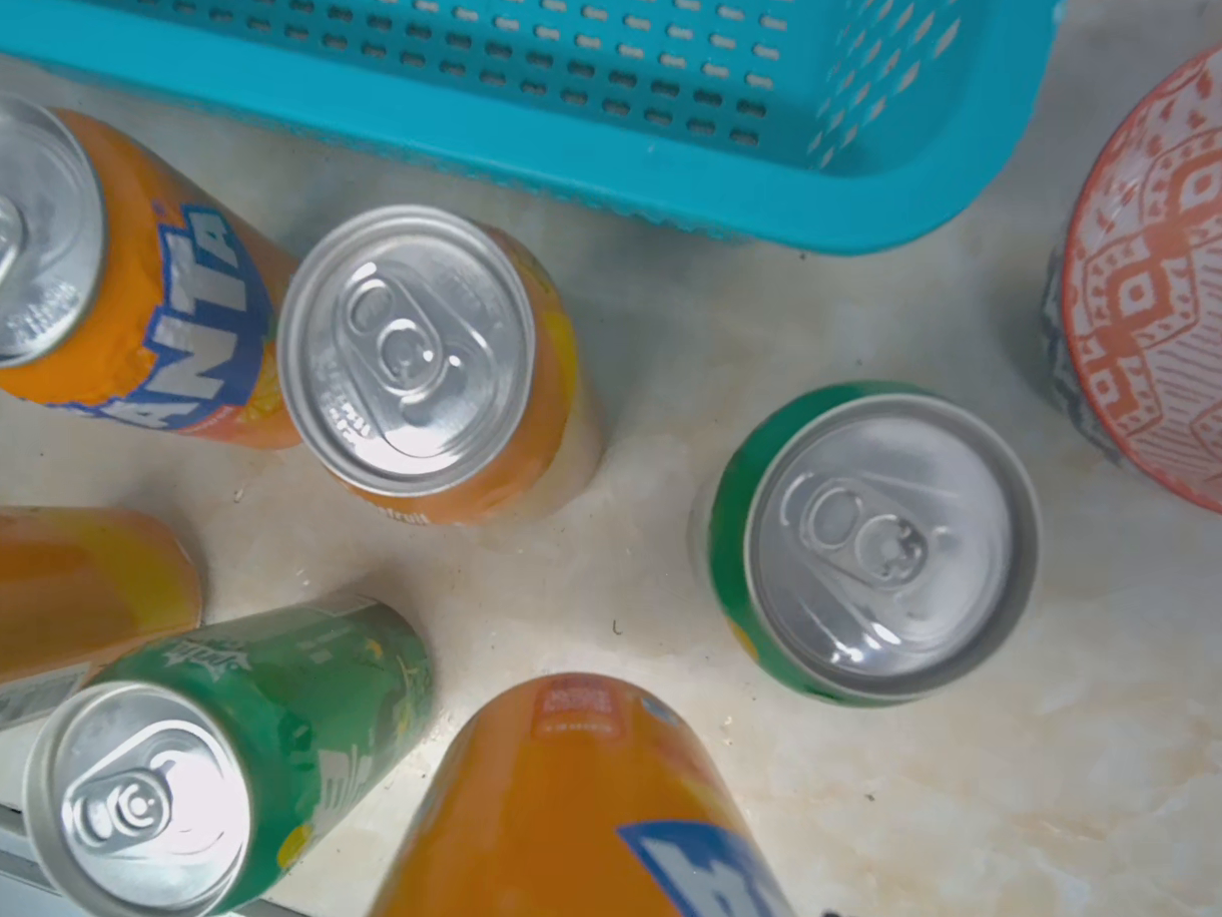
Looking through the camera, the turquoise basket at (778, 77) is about 22.6 cm away.
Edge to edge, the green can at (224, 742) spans 5.9 cm.
